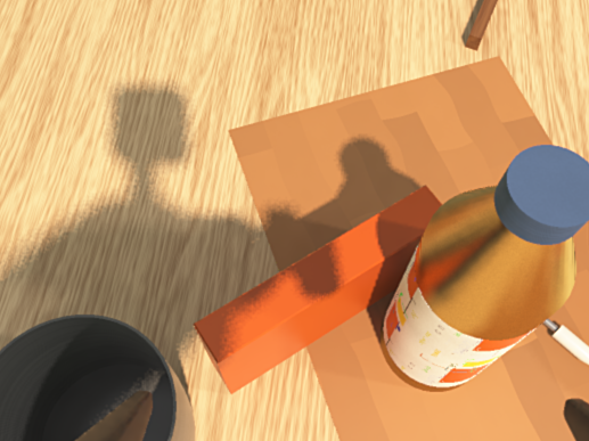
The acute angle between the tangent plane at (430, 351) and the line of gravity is 0 deg.
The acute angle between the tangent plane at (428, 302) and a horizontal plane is 90 deg.
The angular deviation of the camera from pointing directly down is 27 deg.
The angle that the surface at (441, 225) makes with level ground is 64 deg.
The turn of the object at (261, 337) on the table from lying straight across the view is 33 deg.
